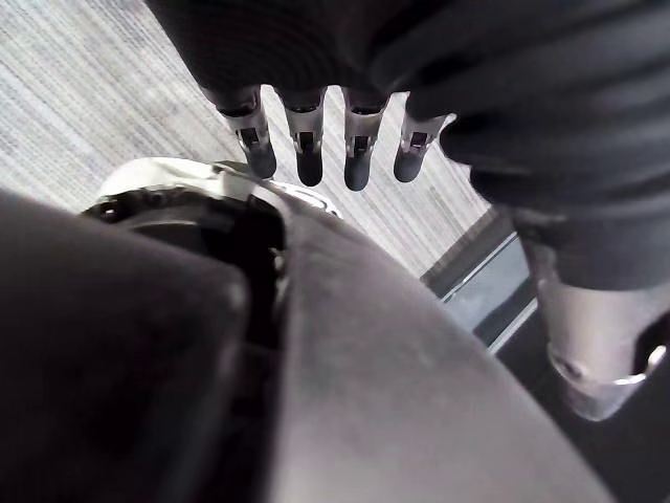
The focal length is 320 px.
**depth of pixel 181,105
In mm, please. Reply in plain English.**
In this image, the depth of pixel 181,105 is roughly 516 mm.

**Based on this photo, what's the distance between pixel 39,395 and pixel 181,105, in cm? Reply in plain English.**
Pixel 39,395 and pixel 181,105 are 59.1 cm apart.

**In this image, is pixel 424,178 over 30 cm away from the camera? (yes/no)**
Yes.

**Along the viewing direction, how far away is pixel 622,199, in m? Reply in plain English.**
The estimated depth of pixel 622,199 from the camera is 0.058 m.

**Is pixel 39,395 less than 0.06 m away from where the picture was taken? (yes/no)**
Yes.

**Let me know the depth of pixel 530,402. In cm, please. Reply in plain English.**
Pixel 530,402 has a depth from the camera of 6.8 cm.

